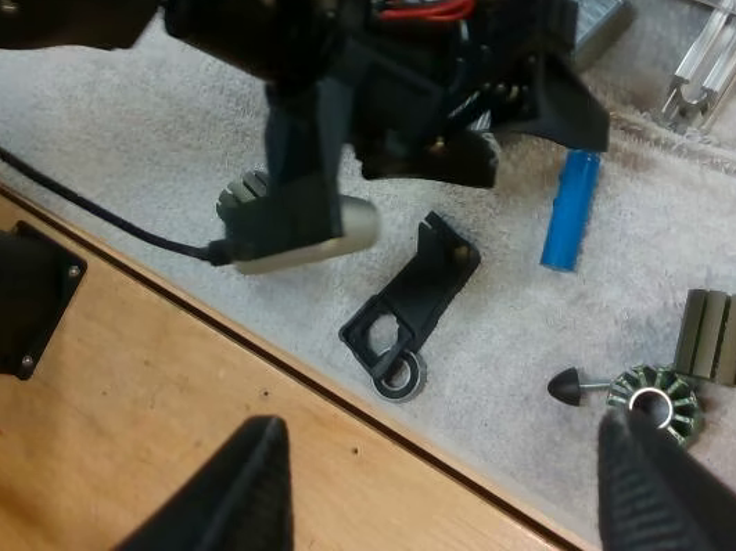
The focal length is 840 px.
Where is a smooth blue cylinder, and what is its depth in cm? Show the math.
Pixel: (580, 173)
Edge pixels: (553, 205), (588, 214)
Apparent span = √((588 - 553)² + (214 - 205)²) = 36 px
Actual span ≈ 1.9 cm
Distance = focal length × actual span / apparent span = 840 × 1.9 / 36 = 44.3 cm
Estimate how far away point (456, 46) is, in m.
0.34
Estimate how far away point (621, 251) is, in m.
0.45
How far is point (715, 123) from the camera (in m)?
0.44
